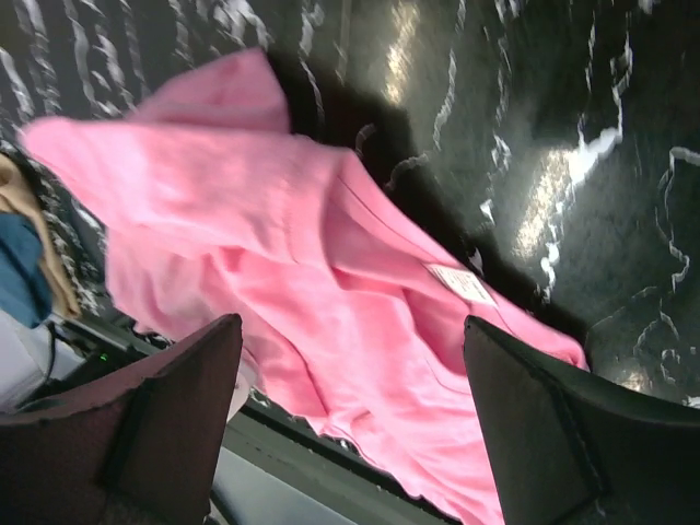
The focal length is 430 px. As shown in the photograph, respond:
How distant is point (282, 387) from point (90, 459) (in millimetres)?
323

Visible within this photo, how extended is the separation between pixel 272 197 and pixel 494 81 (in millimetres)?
114

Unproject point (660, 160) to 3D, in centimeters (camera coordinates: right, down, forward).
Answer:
(12.9, -4.5, 17.8)

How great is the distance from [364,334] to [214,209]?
0.12m

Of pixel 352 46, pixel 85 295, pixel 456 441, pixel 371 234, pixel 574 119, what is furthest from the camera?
pixel 85 295

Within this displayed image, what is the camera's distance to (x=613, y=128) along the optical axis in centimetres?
17.9

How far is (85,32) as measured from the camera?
285 millimetres

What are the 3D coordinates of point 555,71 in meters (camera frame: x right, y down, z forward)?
(0.084, -0.082, 0.177)

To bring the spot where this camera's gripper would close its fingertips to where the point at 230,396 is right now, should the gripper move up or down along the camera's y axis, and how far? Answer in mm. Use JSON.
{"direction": "down", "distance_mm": 22}

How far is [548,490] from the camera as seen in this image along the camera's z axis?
84 millimetres

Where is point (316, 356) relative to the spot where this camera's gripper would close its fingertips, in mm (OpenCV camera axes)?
(-28, 50, 185)

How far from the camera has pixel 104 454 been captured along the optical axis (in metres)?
0.07

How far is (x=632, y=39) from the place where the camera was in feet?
0.53

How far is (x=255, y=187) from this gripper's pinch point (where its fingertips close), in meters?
0.09

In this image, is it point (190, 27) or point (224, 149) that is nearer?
point (224, 149)

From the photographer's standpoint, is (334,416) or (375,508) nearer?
(334,416)

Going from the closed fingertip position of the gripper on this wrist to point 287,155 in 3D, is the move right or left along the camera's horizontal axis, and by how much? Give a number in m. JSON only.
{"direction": "left", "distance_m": 0.030}

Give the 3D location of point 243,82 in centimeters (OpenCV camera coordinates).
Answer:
(-6.2, -10.3, 23.7)

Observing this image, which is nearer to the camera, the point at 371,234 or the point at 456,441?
the point at 371,234

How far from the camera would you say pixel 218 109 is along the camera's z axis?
21.5 cm

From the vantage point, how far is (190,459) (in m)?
0.10

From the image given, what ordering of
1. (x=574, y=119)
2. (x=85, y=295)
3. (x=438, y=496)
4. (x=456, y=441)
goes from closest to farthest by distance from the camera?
(x=574, y=119) → (x=456, y=441) → (x=438, y=496) → (x=85, y=295)

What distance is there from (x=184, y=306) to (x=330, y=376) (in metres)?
0.14

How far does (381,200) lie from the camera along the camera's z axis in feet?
0.75

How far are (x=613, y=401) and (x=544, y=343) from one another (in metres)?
0.18

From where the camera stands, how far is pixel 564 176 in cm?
19.9
